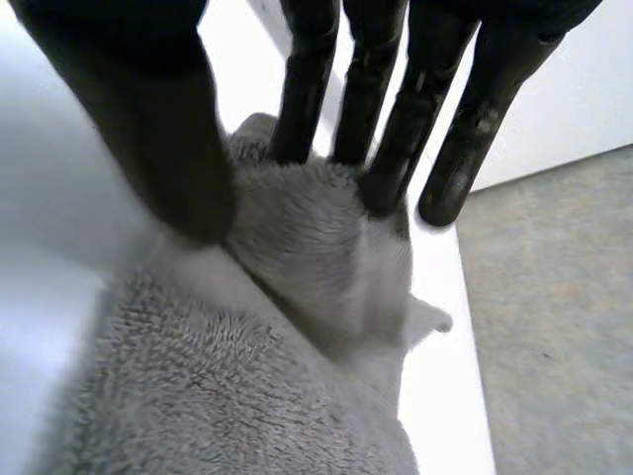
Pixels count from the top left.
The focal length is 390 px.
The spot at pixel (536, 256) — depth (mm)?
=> 680
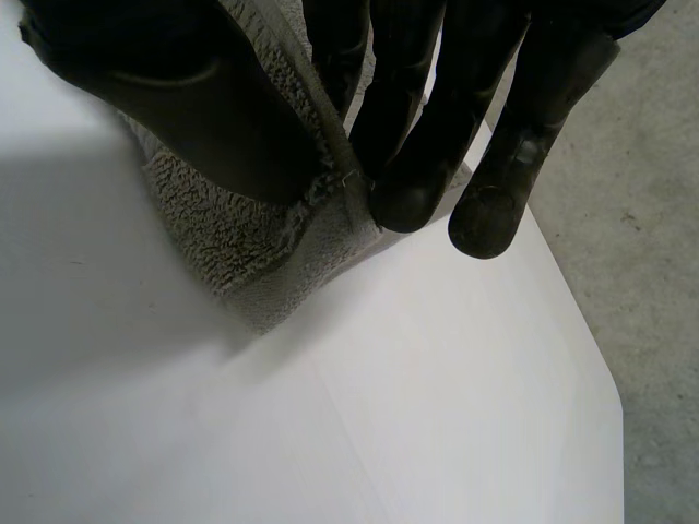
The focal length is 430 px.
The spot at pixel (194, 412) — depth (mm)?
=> 130
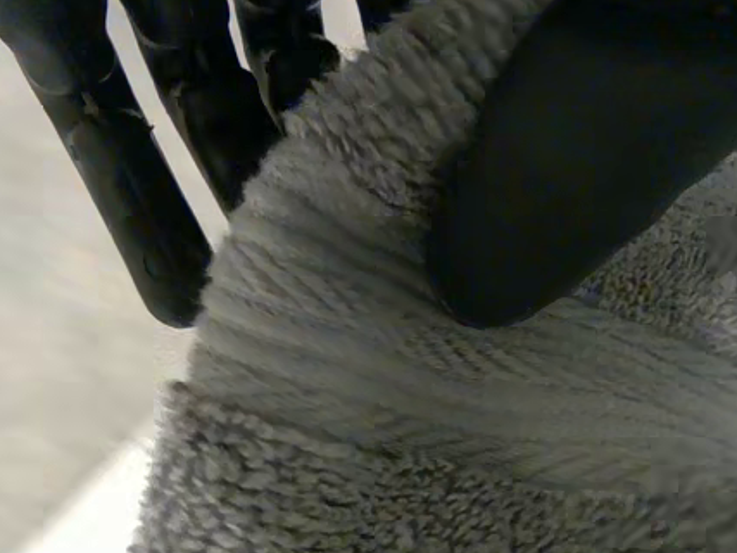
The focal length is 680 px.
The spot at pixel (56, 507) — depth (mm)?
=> 525
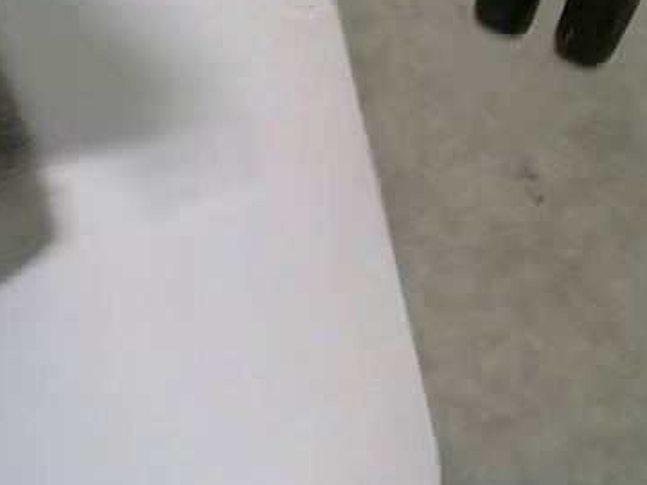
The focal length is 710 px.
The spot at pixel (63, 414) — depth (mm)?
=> 205
